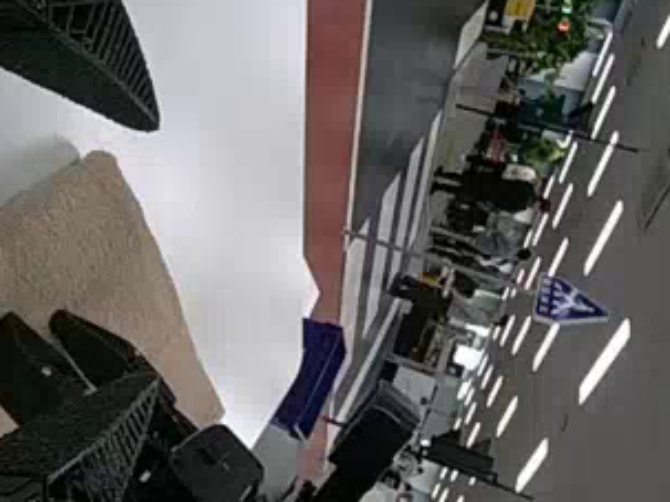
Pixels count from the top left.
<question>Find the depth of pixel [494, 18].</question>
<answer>Around 7.32 meters.</answer>
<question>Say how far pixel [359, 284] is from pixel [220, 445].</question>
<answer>Around 4.50 meters.</answer>
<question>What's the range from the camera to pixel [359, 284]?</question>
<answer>Around 4.79 meters.</answer>
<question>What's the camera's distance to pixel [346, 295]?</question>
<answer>Around 4.46 meters.</answer>
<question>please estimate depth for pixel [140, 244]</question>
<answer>Around 0.37 meters.</answer>
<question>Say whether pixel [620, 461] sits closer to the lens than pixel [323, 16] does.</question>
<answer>No.</answer>
